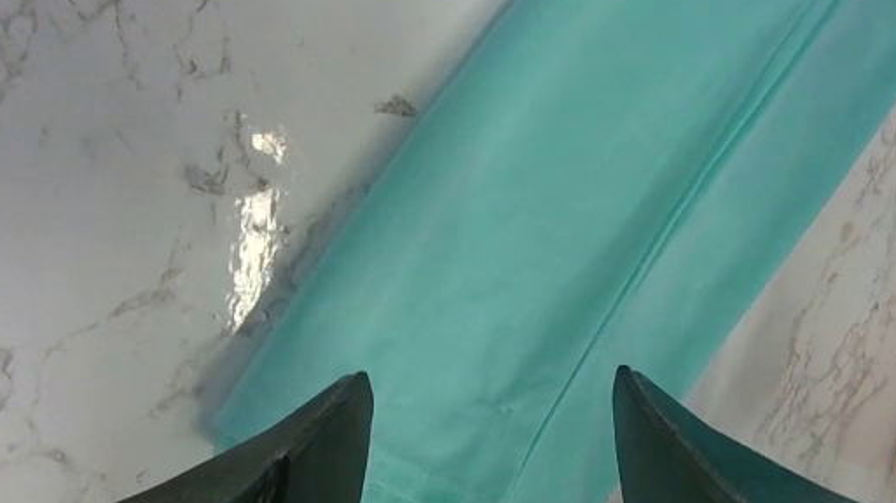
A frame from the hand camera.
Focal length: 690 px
(1) gap between jaw tips and the teal fabric at (631, 151)? Report lengths in mm. Spell it out.
Solution: one hundred sixty-four millimetres
